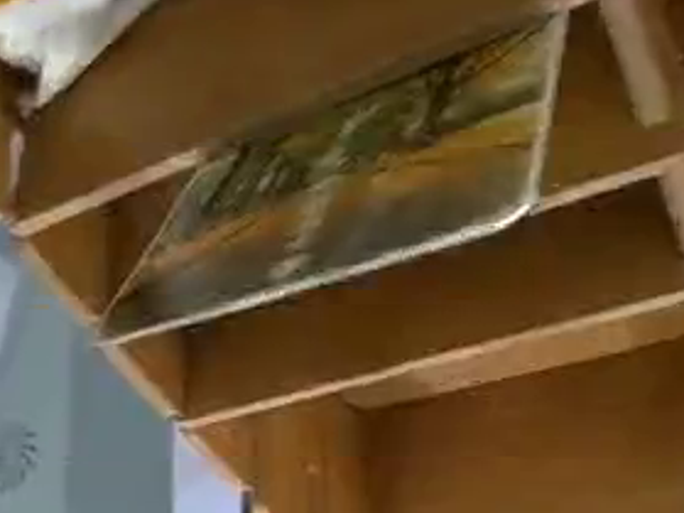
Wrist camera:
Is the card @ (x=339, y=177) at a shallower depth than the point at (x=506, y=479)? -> Yep.
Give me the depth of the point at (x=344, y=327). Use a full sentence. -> The point at (x=344, y=327) lies at roughly 19.0 cm from the camera.
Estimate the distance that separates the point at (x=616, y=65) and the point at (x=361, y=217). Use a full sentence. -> The straight-line distance between the point at (x=616, y=65) and the point at (x=361, y=217) is 5.5 cm.
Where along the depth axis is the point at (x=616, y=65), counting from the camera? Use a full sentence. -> The point at (x=616, y=65) appears at a camera distance of 15.2 cm.
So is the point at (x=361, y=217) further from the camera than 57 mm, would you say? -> Yep.
